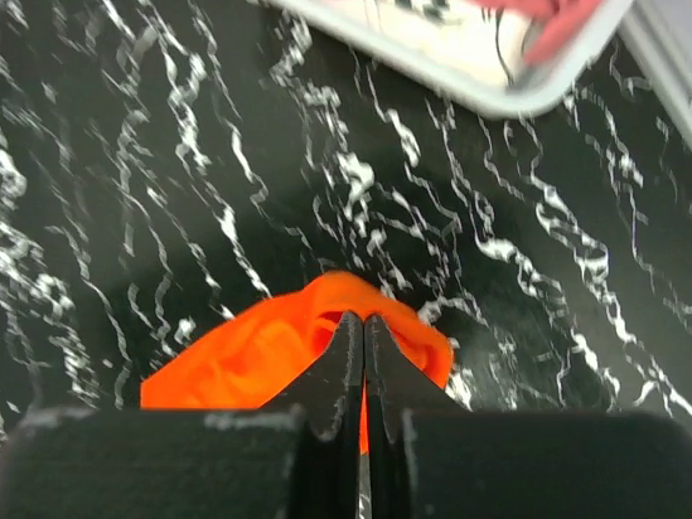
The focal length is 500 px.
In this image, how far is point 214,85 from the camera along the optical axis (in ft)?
1.567

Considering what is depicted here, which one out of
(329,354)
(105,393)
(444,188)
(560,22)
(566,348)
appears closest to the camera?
(329,354)

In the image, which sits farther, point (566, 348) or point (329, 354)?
point (566, 348)

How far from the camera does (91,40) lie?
0.510 m

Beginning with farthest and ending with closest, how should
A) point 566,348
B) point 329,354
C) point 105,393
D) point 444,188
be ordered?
point 105,393, point 444,188, point 566,348, point 329,354

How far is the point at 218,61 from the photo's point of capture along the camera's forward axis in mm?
480

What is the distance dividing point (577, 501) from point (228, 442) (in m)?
0.023

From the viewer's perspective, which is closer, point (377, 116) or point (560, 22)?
point (560, 22)

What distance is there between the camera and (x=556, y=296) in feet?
1.294

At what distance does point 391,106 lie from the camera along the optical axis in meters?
0.442

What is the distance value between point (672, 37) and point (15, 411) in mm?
676

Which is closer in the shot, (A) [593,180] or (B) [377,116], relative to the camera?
(A) [593,180]

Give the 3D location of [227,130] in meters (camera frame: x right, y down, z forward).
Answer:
(-0.111, -0.121, 0.469)

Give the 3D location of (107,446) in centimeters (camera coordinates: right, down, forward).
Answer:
(-1.6, 1.3, 3.4)

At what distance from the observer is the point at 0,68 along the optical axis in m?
0.526

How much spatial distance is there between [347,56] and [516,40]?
0.517 feet

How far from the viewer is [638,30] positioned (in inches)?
16.21

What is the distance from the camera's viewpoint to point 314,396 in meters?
0.087

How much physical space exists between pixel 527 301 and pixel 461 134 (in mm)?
154

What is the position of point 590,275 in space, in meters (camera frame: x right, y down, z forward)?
(0.199, 0.013, 0.392)

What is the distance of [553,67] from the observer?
32.4cm

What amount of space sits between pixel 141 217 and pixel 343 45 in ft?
0.813

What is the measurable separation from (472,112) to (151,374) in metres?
0.368
